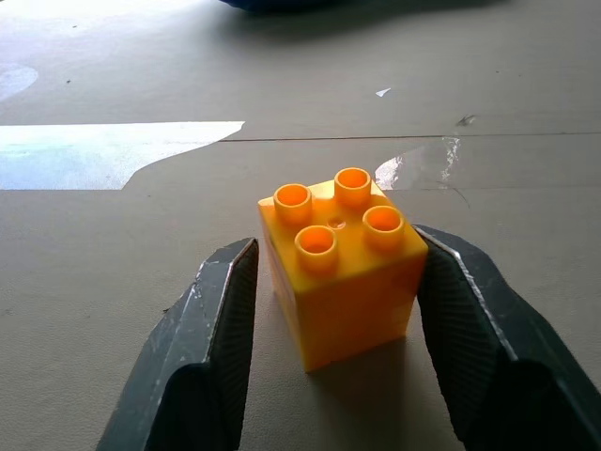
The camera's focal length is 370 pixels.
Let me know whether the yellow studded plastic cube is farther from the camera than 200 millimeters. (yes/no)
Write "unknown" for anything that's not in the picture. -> No.
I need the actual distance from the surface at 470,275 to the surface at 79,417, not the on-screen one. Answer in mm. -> Close to 104 millimeters.
